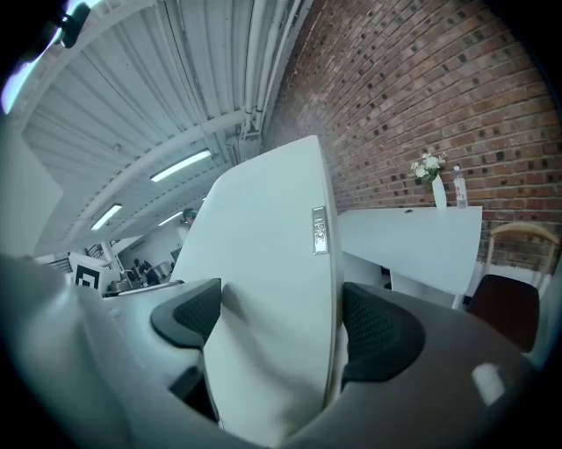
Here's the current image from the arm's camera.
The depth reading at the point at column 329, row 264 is 0.072 meters.
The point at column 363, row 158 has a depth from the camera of 0.942 meters.
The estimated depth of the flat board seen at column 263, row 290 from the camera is 0.080 meters.
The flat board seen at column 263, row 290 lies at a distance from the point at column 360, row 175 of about 1.294 meters.
